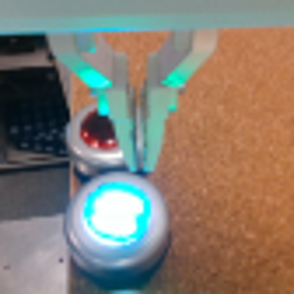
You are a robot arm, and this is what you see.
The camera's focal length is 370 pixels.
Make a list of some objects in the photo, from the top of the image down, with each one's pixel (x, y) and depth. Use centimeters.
1. black laptop keyboard: [36, 113], 188.5 cm
2. silver dome push light: [92, 145], 26.9 cm
3. silver dome push light: [117, 225], 22.6 cm

